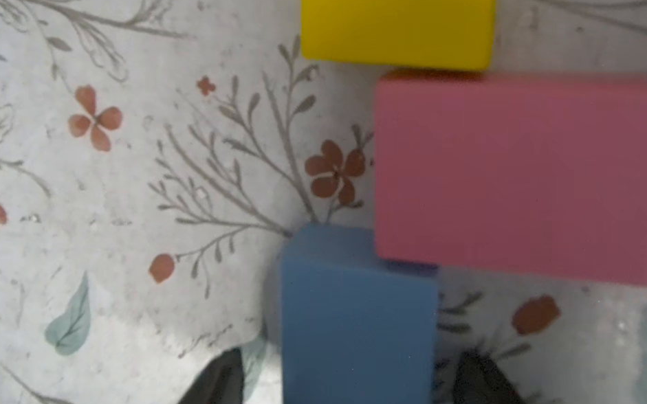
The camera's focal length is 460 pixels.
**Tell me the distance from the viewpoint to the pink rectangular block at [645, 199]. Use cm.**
About 6.5 cm from the camera.

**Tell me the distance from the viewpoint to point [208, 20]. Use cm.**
About 9.2 cm from the camera.

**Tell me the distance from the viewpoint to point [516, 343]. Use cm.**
About 9.5 cm from the camera.

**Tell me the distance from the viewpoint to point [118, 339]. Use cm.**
About 12.9 cm from the camera.

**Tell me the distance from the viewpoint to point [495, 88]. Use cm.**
About 6.6 cm from the camera.

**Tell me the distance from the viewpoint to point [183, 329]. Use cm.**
About 12.1 cm from the camera.

